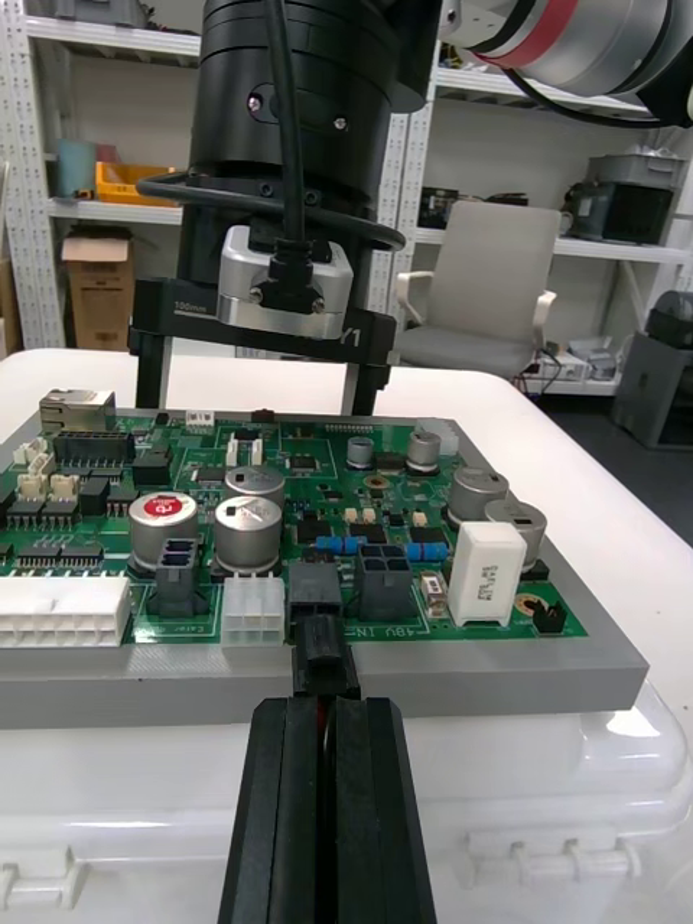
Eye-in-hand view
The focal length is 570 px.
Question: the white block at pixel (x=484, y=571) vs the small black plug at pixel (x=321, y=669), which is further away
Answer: The white block.

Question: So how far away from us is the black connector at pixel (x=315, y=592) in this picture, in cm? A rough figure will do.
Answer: 13 cm.

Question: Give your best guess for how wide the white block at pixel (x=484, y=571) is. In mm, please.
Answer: 16 mm.

